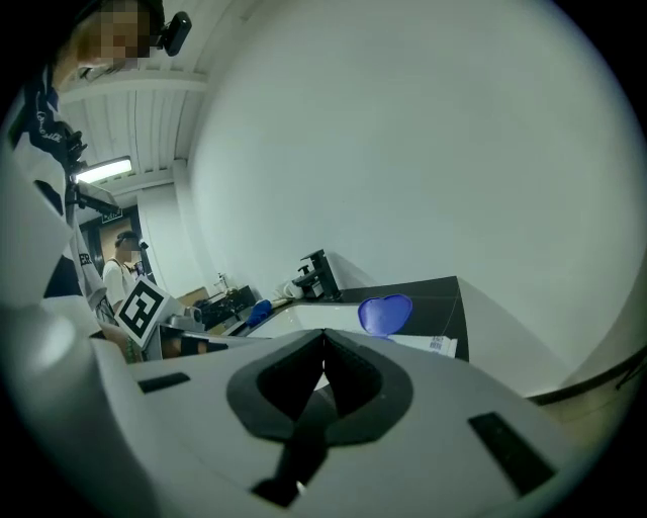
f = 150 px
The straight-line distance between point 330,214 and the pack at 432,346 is 0.458 meters.
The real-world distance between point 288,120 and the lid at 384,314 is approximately 0.719 meters.
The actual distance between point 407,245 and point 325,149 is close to 0.397 meters.
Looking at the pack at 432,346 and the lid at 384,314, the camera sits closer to the pack.
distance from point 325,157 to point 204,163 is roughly 1.470 meters
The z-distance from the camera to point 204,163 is 1.126 meters.
